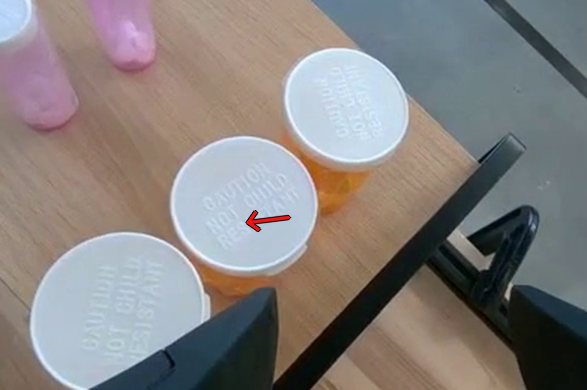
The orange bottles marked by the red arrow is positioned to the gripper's left.
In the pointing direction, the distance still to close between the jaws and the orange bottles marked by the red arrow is 1.8 inches.
